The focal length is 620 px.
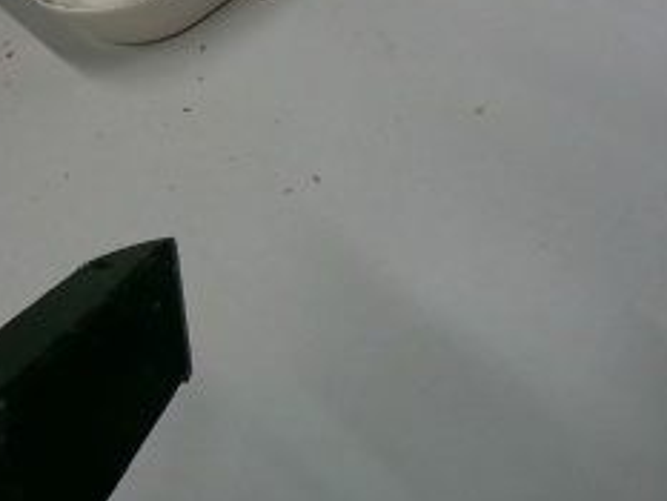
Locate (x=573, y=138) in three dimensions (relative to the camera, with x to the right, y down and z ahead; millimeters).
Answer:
(57, -26, 139)

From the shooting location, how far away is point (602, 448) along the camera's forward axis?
0.108 m

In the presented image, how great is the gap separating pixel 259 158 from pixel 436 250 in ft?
0.170

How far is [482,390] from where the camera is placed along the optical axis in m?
0.117

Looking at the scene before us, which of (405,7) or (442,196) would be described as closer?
(442,196)

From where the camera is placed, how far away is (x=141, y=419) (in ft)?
0.282

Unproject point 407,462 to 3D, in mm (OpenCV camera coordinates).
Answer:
(14, 38, 115)

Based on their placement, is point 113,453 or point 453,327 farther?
point 453,327

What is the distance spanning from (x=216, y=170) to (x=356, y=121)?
0.120 feet

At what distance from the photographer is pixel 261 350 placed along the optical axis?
13.2 centimetres

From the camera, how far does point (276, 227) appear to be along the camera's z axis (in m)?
0.146

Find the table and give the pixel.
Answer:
[616,115]

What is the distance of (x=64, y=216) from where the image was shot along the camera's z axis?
0.162 metres

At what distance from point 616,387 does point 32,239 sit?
0.447ft

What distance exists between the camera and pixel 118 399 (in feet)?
0.266

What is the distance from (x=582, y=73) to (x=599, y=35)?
15 millimetres

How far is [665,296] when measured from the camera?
0.117 meters
